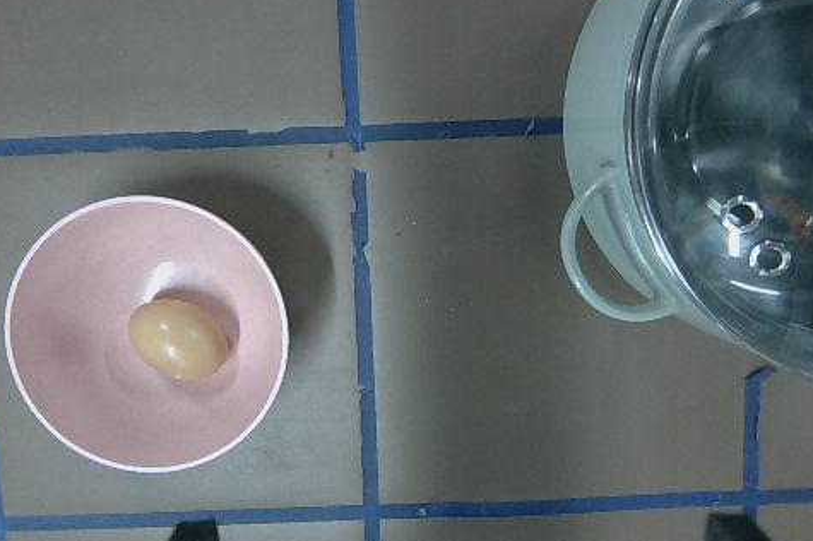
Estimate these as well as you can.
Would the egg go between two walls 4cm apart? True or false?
False
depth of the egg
Around 44.9cm
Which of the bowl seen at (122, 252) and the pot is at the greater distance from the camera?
The bowl
